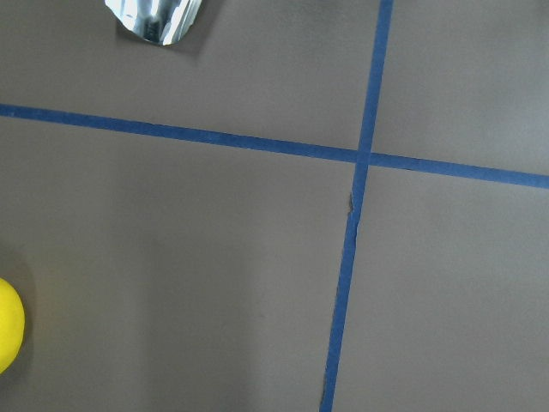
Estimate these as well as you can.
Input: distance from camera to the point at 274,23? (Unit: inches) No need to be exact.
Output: about 12 inches
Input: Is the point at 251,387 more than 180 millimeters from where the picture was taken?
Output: yes
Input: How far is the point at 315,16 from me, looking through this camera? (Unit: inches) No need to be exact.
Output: about 12 inches
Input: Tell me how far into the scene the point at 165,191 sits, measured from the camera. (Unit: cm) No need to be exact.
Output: about 33 centimeters
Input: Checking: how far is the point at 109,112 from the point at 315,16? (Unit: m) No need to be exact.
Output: about 0.18 meters
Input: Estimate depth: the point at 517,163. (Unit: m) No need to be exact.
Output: about 0.31 meters
